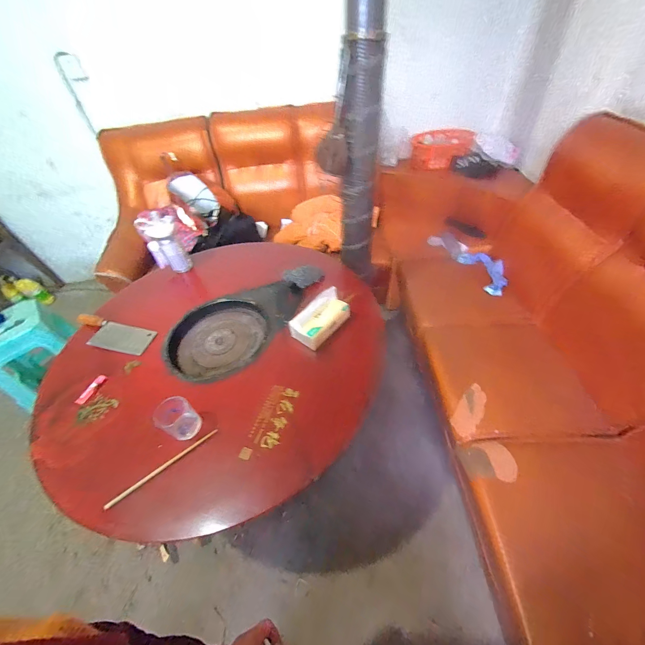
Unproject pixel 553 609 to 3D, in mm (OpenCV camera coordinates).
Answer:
(613, 760, 774)

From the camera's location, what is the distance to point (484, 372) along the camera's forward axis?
1.22 metres

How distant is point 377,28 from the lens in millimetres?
684

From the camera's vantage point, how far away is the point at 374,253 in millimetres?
1585

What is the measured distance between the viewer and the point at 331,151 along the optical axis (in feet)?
2.75

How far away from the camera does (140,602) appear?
3.030ft

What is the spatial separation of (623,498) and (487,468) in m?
0.35

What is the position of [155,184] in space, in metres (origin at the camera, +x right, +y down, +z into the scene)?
(-0.867, -0.720, 1.452)

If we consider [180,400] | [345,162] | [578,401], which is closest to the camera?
[180,400]

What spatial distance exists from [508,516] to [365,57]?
56.60 inches

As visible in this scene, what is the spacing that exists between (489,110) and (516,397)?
4.639 ft

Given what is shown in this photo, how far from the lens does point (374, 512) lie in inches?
41.80

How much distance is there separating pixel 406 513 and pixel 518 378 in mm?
669

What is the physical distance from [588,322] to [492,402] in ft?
1.43

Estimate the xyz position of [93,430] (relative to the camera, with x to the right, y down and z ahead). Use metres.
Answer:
(-0.539, 0.252, 0.667)

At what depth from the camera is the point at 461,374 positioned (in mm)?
1275

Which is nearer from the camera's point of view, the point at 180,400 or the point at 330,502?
the point at 180,400

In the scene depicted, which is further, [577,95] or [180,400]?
[577,95]

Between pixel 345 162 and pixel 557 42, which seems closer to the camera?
pixel 345 162

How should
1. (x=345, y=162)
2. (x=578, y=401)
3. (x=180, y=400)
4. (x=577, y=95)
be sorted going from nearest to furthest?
(x=180, y=400) < (x=345, y=162) < (x=578, y=401) < (x=577, y=95)

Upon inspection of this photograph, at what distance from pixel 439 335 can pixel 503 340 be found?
0.26 metres

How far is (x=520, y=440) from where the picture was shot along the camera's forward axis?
1.06 metres

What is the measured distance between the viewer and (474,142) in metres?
1.49
